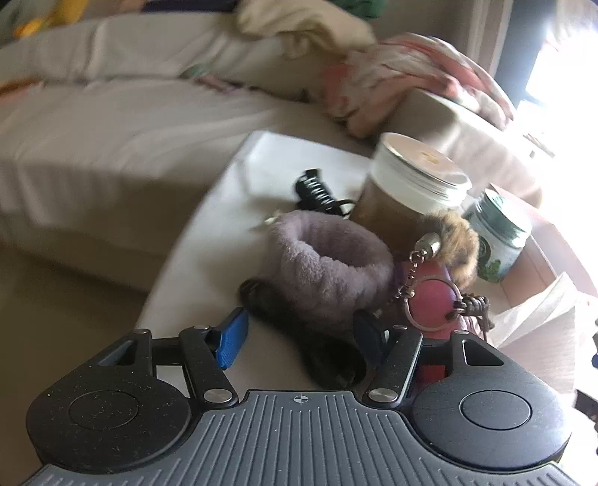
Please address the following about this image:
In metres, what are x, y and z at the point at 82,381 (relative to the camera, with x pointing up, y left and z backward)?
(-0.036, 0.058, -0.050)

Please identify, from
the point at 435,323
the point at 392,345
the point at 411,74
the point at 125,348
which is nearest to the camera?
the point at 125,348

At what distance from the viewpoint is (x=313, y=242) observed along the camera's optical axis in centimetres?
17.3

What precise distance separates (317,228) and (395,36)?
69.6 cm

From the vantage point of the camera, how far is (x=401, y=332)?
97mm

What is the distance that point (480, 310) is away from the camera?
0.133 m

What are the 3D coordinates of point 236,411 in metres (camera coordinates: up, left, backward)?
(-0.037, 0.014, -0.055)

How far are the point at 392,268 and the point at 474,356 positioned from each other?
0.283 feet

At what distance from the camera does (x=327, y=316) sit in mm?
148

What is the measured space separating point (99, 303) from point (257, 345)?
0.688 metres

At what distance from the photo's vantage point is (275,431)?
47 mm

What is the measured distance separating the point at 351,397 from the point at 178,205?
0.444 meters

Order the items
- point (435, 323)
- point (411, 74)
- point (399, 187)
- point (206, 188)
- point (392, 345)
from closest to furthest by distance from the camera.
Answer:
1. point (392, 345)
2. point (435, 323)
3. point (399, 187)
4. point (206, 188)
5. point (411, 74)

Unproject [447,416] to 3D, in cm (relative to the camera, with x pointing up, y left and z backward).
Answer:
(-3.8, -3.3, -4.8)

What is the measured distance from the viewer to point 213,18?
0.663 meters

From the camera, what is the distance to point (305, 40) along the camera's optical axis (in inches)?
28.08

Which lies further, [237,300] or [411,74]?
[411,74]

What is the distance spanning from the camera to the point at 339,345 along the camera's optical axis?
0.498ft

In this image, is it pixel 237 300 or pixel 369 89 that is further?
pixel 369 89

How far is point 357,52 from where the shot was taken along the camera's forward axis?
2.048ft

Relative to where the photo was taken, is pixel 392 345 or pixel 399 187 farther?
pixel 399 187

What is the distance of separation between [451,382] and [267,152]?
325 millimetres

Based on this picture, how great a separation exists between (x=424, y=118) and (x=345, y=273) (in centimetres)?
43.7
